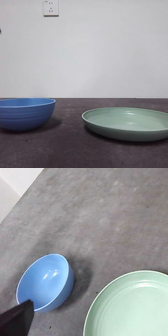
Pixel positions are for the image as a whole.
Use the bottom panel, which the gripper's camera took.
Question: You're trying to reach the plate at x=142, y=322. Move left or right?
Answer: right

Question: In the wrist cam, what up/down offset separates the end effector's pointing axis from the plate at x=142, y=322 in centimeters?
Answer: down by 18.1

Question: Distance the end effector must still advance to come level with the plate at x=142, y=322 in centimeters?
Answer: 21.2

